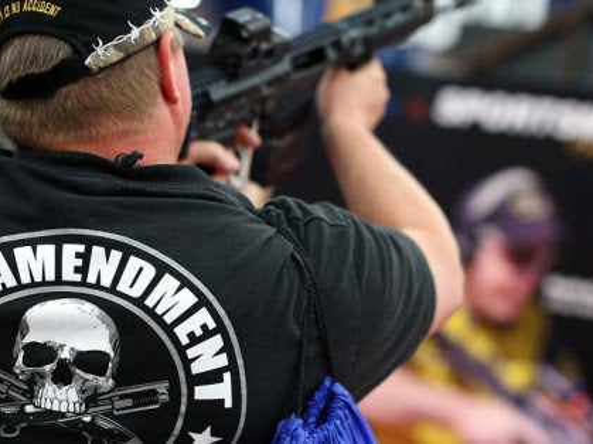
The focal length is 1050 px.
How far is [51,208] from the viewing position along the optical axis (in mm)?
1082

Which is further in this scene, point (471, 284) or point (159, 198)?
point (471, 284)

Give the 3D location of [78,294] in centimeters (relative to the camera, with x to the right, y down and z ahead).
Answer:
(-23, 8, 108)

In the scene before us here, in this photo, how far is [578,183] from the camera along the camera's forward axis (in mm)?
3533

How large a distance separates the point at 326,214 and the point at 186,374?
256 mm

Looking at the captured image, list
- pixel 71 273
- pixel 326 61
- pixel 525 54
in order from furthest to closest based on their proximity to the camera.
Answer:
pixel 525 54
pixel 326 61
pixel 71 273

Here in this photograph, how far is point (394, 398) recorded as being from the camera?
11.9 ft

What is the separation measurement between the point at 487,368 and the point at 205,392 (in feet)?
8.59

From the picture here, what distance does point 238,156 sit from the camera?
1740mm

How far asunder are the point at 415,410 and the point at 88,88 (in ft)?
8.97

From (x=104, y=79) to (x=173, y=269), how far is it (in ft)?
0.69

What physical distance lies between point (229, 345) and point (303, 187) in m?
2.51

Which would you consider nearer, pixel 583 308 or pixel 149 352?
pixel 149 352

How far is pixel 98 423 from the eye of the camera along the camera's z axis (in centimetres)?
112

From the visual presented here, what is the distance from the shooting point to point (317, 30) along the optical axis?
1793 mm

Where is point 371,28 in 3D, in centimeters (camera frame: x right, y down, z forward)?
(13, -34, 185)

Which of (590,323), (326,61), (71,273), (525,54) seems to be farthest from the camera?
(525,54)

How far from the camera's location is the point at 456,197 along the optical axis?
3573 mm

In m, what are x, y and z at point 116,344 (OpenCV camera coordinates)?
(-0.19, 0.13, 1.09)

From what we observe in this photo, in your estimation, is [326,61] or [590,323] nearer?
[326,61]

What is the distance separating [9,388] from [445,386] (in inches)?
104

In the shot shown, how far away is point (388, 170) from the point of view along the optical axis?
150 centimetres

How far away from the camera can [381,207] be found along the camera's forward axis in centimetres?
146
